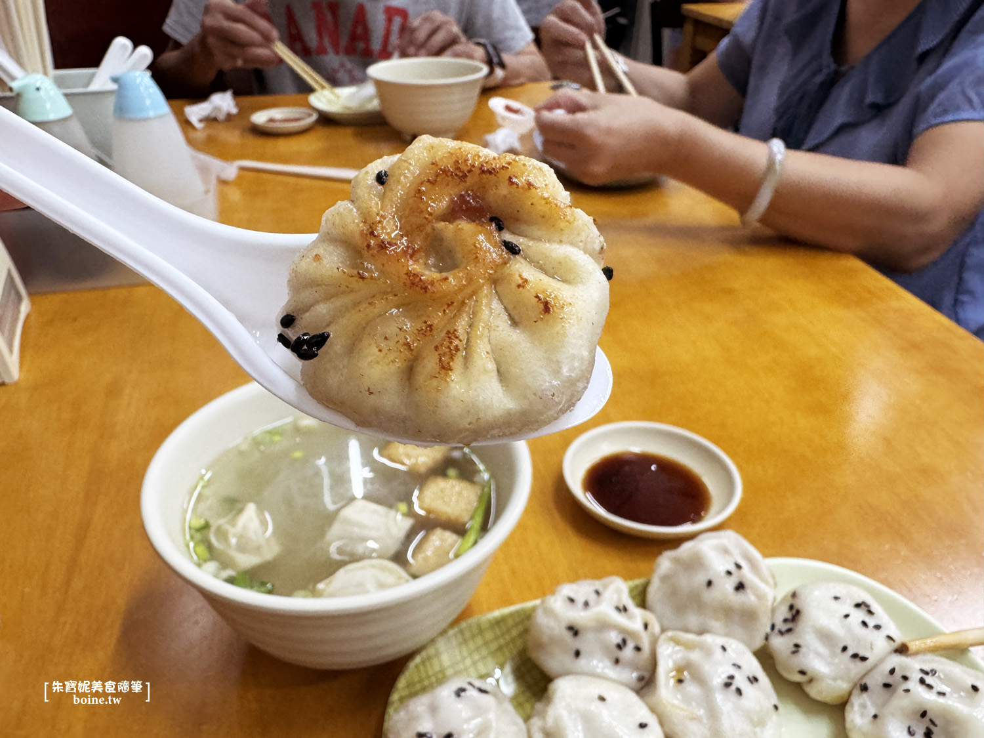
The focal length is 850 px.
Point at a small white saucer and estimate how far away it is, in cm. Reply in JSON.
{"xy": [663, 447], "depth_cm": 37.2}
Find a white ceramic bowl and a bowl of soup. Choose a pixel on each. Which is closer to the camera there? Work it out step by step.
White ceramic bowl: pixel (318, 617), depth ≈ 23.6 cm
Bowl of soup: pixel (327, 527), depth ≈ 31.0 cm
Depths: 23.6 < 31.0
Closer: white ceramic bowl
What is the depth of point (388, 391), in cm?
24.1
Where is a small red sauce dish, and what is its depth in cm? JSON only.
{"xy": [653, 478], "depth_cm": 36.1}
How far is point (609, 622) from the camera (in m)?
0.28
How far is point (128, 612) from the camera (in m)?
0.30
